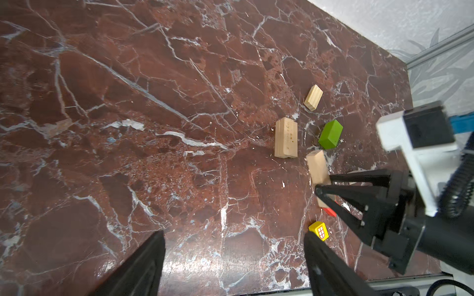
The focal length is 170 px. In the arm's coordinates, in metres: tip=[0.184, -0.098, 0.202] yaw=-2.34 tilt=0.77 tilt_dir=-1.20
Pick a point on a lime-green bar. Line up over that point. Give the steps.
Lime-green bar: pixel (331, 134)
Where the gripper would land: (188, 206)
Offset right in the image ≈ 0.318 m
Offset up in the image ≈ 0.142 m
Image right, in the arm's axes = (cos(yaw), sin(yaw)) = (cos(-2.34), sin(-2.34)) = (-0.696, -0.718)
Image up, in the arm's axes = (-sin(yaw), cos(yaw)) = (0.718, -0.696)
Move = offset right · image right + offset up · image up = 0.318 · (-0.696, -0.718) + 0.142 · (0.718, -0.696) = (-0.119, -0.327) m
Target = tip + move = (0.184, -0.098) + (-0.119, -0.327) = (0.065, -0.425) m
Length of the move = √((-0.119)² + (-0.327)²) = 0.348 m
Lined up before the move (within 0.02 m)? 0.348 ≥ 0.02, so no
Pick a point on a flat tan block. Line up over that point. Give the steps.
Flat tan block: pixel (286, 139)
Where the gripper would land: (188, 206)
Offset right in the image ≈ 0.184 m
Offset up in the image ≈ 0.117 m
Image right, in the arm's axes = (cos(yaw), sin(yaw)) = (cos(-2.34), sin(-2.34)) = (-0.696, -0.718)
Image up, in the arm's axes = (-sin(yaw), cos(yaw)) = (0.718, -0.696)
Move = offset right · image right + offset up · image up = 0.184 · (-0.696, -0.718) + 0.117 · (0.718, -0.696) = (-0.044, -0.214) m
Target = tip + move = (0.184, -0.098) + (-0.044, -0.214) = (0.140, -0.312) m
Length of the move = √((-0.044)² + (-0.214)²) = 0.218 m
Lined up before the move (within 0.02 m)? 0.218 ≥ 0.02, so no
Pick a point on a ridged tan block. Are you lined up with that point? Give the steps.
Ridged tan block: pixel (313, 97)
Where the gripper would land: (188, 206)
Offset right in the image ≈ 0.287 m
Offset up in the image ≈ 0.232 m
Image right, in the arm's axes = (cos(yaw), sin(yaw)) = (cos(-2.34), sin(-2.34)) = (-0.696, -0.718)
Image up, in the arm's axes = (-sin(yaw), cos(yaw)) = (0.718, -0.696)
Move = offset right · image right + offset up · image up = 0.287 · (-0.696, -0.718) + 0.232 · (0.718, -0.696) = (-0.033, -0.368) m
Target = tip + move = (0.184, -0.098) + (-0.033, -0.368) = (0.151, -0.466) m
Length of the move = √((-0.033)² + (-0.368)²) = 0.369 m
Lined up (within 0.02 m)? 0.369 ≥ 0.02, so no
